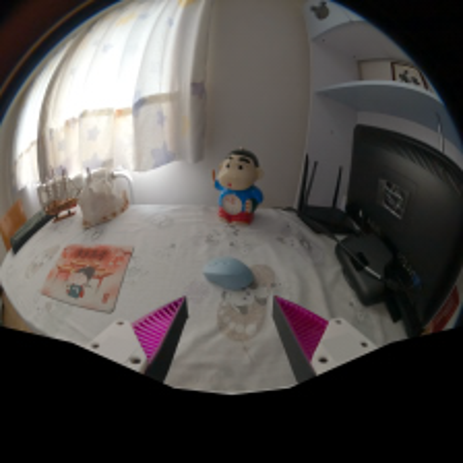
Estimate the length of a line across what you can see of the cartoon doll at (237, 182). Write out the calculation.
Physical span ≈ 21.1 cm
Edge pixels: (237, 149), (237, 222)
Span in pixels = 222 - 149 = 73 px
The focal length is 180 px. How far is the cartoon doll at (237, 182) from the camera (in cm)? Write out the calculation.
Distance from the camera = focal length · physical span / span in pixels = 180 · 21.1 / 73 = 52.0 cm
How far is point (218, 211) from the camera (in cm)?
60.8
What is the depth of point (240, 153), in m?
0.463
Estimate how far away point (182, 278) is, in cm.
35.6
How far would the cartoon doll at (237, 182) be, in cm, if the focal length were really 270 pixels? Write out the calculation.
Distance from the camera = focal length · physical span / span in pixels = 270 · 21.1 / 73 = 78.0 cm
